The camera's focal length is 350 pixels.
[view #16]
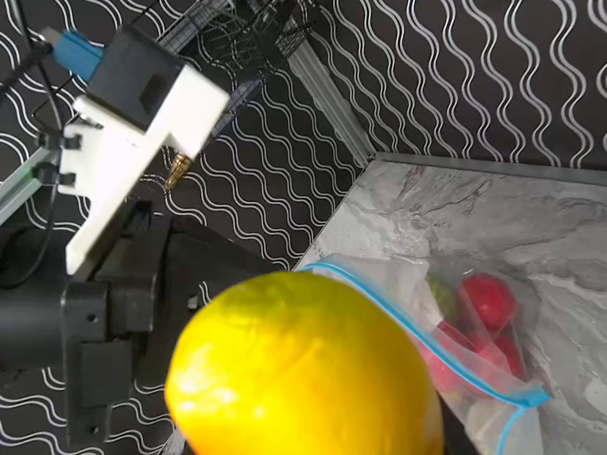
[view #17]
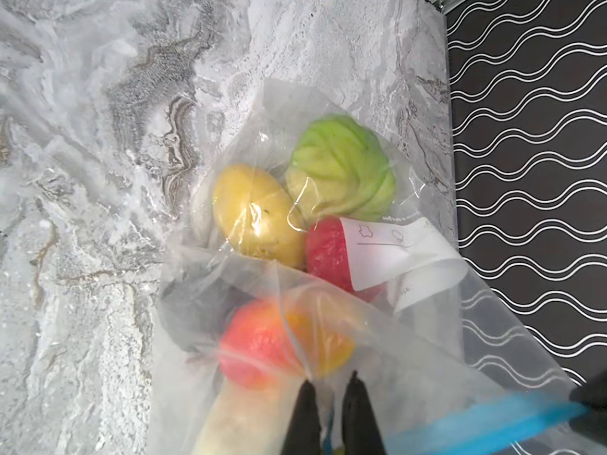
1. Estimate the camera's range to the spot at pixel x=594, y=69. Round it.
It's 0.39 meters away.
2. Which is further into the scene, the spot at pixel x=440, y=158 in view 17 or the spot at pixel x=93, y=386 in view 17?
The spot at pixel x=440, y=158 in view 17 lies farther out.
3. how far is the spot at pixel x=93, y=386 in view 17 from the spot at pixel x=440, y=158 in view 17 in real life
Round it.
About 0.44 meters.
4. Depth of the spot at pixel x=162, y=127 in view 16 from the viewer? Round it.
It's about 0.14 meters away.
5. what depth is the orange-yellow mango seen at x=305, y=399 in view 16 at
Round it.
It's roughly 0.06 meters from the lens.
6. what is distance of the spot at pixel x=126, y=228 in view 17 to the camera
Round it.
That's 0.24 meters.
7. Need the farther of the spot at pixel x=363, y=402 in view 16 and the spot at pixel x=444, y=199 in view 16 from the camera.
I'd go with the spot at pixel x=444, y=199 in view 16.
